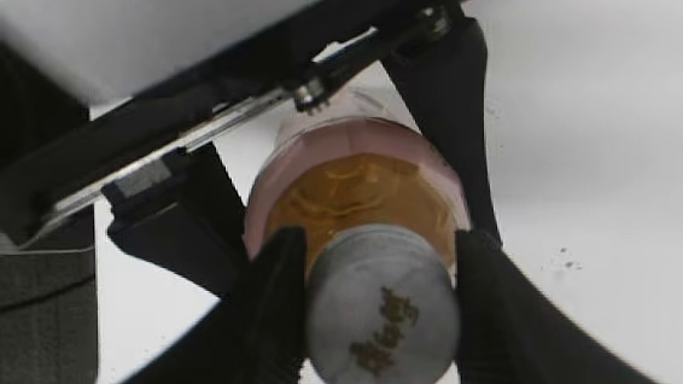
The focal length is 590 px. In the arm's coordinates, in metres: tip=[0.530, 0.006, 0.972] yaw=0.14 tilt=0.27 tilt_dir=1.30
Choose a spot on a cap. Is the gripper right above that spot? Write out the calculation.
Cap: pixel (383, 313)
Going straight down, the gripper lands at: (383, 277)
Offset right in the image ≈ -0.002 m
Offset up in the image ≈ 0.000 m
Image right, in the arm's axes = (cos(yaw), sin(yaw)) = (cos(0.14), sin(0.14)) = (0.990, 0.140)
Image up, in the arm's axes = (-sin(yaw), cos(yaw)) = (-0.140, 0.990)
Move = offset right · image right + offset up · image up = -0.002 · (0.990, 0.140) + 0.000 · (-0.140, 0.990) = (-0.002, 0.000) m
New position = tip + move = (0.530, 0.006) + (-0.002, 0.000) = (0.528, 0.006) m
Distance to move = √((-0.002)² + 0.000²) = 0.002 m
Lined up (within 0.02 m)? 0.002 < 0.02, so yes
